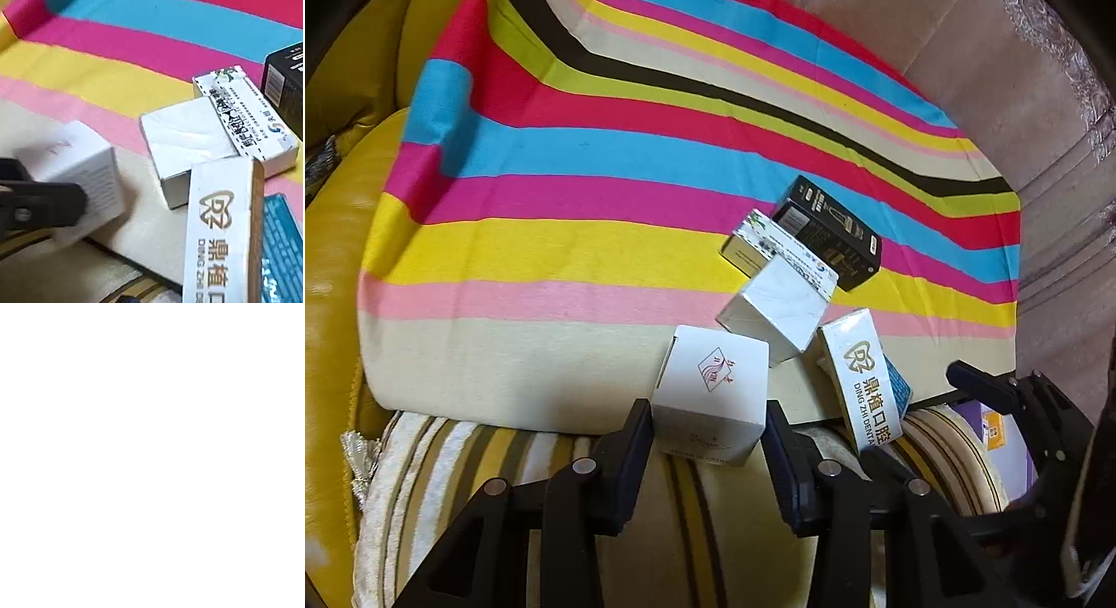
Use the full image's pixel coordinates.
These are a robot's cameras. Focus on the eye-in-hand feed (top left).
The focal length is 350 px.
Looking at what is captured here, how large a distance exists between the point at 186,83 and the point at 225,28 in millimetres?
75

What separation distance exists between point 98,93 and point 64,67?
5.1 cm

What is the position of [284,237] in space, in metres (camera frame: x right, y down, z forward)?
(0.057, 0.037, 0.139)

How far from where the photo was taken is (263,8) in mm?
293

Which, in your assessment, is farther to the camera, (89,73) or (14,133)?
(89,73)

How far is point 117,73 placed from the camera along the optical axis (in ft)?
0.859

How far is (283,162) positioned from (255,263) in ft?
0.237

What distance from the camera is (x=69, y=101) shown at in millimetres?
253

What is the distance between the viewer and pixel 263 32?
269mm

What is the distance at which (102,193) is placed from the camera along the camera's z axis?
0.166 metres

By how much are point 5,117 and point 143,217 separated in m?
0.148

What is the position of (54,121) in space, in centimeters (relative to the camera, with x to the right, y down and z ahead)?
(-7.1, -2.3, 24.4)

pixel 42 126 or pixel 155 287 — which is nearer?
pixel 155 287

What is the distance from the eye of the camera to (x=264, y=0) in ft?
0.991

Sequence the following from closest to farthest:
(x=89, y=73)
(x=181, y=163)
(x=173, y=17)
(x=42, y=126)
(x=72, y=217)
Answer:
1. (x=72, y=217)
2. (x=181, y=163)
3. (x=42, y=126)
4. (x=89, y=73)
5. (x=173, y=17)

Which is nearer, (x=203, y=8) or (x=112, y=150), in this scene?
(x=112, y=150)

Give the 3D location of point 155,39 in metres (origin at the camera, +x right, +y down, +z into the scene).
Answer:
(-0.001, -0.093, 0.280)

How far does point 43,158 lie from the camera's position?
6.26 inches

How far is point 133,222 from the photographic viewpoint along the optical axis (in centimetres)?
18.9

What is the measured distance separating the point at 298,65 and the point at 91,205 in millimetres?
138

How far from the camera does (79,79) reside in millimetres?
265

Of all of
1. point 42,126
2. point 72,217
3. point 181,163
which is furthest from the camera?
point 42,126

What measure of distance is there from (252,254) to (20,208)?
0.292ft
